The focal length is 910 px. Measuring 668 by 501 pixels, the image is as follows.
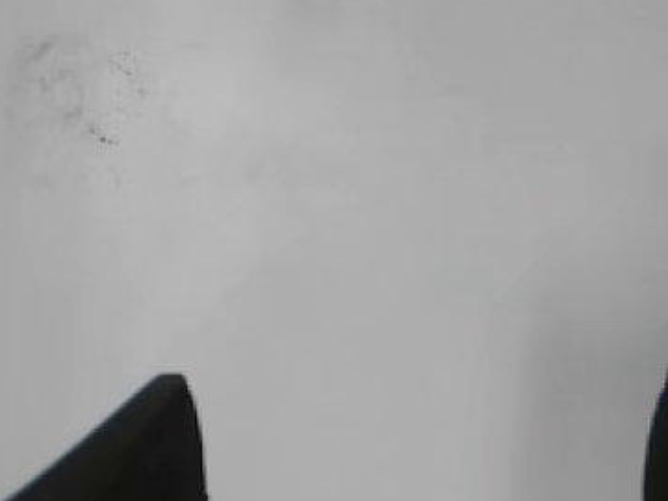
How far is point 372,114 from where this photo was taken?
36.9 cm

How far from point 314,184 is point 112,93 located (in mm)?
89

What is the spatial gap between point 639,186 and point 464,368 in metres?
0.102

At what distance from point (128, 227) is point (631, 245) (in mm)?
203

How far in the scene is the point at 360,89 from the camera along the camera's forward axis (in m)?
0.369

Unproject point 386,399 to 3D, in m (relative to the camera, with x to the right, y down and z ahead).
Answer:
(0.021, 0.060, 0.367)

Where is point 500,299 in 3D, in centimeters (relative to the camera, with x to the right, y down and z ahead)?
(6.7, 2.0, 36.2)

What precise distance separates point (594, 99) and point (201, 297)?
17.8 cm

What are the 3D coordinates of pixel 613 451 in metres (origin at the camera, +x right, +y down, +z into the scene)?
(0.112, 0.081, 0.356)

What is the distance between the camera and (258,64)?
0.374 metres

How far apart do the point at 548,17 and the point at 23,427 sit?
0.267 m

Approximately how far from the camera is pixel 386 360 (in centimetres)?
36.7

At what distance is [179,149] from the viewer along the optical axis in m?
0.378

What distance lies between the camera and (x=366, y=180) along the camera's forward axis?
36.9cm

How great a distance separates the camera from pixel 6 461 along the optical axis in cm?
38.3

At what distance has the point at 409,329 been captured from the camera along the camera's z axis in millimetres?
367

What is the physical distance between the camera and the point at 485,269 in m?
0.363

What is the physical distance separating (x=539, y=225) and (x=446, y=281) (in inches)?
1.73
